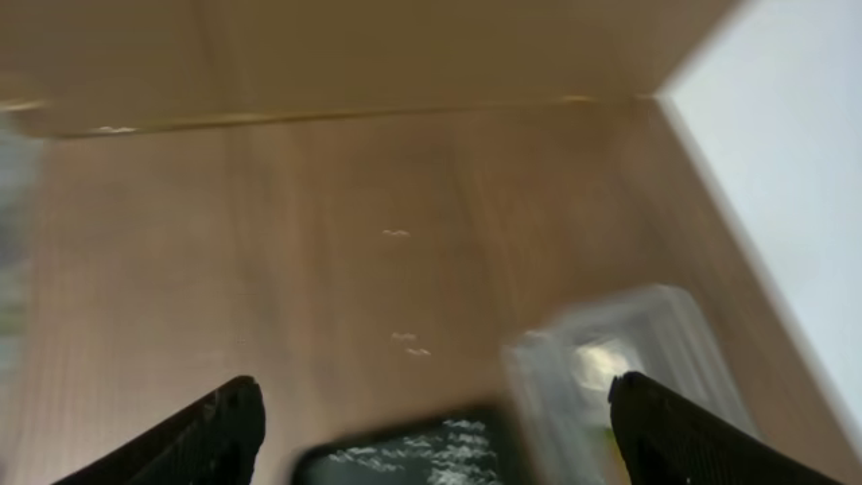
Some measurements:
Input: The black tray at (403, 457): nearer than 0.16 meters to the end effector's fingertips?
A) Yes
B) No
Output: B)
